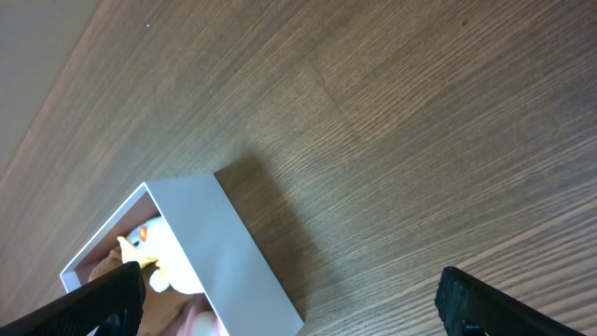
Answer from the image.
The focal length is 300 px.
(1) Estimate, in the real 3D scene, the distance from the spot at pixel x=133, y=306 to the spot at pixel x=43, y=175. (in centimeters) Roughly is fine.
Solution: 57 cm
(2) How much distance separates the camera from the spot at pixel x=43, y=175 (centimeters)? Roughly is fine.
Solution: 51 cm
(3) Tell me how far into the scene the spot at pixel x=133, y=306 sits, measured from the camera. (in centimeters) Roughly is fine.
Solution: 9 cm
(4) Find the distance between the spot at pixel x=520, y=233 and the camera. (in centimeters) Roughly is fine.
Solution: 22 cm
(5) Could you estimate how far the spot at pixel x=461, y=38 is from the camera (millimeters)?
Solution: 231 mm
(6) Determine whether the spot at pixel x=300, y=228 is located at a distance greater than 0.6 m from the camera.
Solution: Nope
